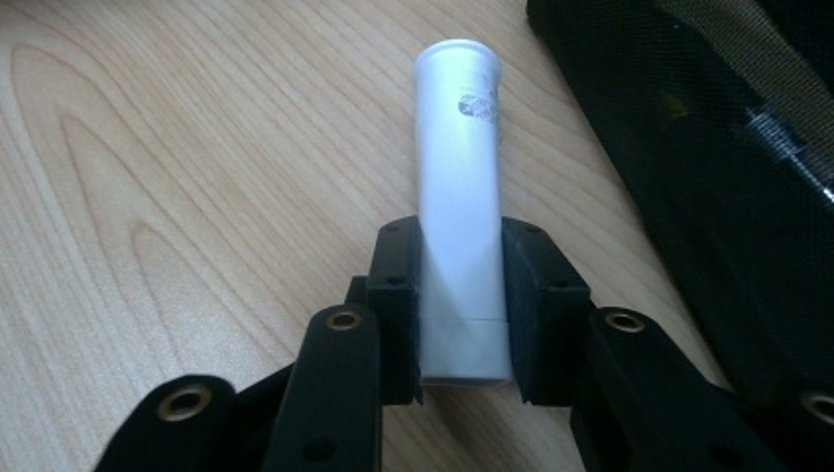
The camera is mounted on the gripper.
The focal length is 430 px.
Question: How far off is the wooden table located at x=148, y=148 from whoever took this picture? No need to be exact.
Answer: around 129 mm

Question: Does the white tube surpass 38 mm in width?
Answer: no

Question: What's the z-distance of the white tube from the camera? No need to be exact.
Answer: around 95 mm

Question: Any idea how far the wooden table is from the white tube located at x=457, y=197? No need to be exact.
Answer: around 98 mm

